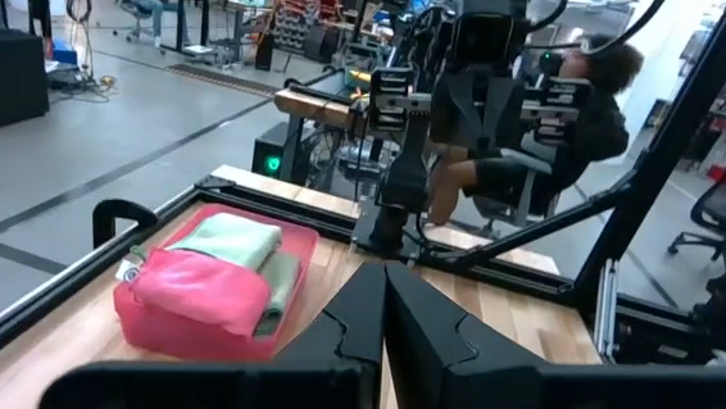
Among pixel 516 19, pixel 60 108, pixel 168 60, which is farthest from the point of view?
pixel 168 60

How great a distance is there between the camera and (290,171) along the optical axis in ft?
6.814

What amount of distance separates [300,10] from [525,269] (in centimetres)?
475.3

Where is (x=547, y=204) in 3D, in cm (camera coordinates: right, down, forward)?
(89.5, 0.1, 204.4)

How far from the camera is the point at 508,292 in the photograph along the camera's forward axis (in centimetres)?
73.9

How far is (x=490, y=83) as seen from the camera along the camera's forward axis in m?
0.356

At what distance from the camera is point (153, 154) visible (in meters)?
2.967

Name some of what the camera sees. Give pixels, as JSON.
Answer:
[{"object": "seated person", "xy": [581, 116]}]

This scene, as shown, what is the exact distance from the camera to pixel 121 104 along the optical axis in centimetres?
375.5

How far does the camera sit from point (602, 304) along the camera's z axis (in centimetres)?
68.7

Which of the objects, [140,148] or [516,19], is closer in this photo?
[516,19]

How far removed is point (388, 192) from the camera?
0.715 meters

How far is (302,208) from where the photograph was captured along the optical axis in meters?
0.826

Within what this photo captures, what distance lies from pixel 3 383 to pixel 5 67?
3.330m

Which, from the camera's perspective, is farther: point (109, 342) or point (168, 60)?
point (168, 60)

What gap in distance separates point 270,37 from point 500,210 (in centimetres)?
405.8

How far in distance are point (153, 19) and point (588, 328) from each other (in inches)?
245.14

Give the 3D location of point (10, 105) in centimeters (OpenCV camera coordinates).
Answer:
(-247.9, -69.5, 283.1)
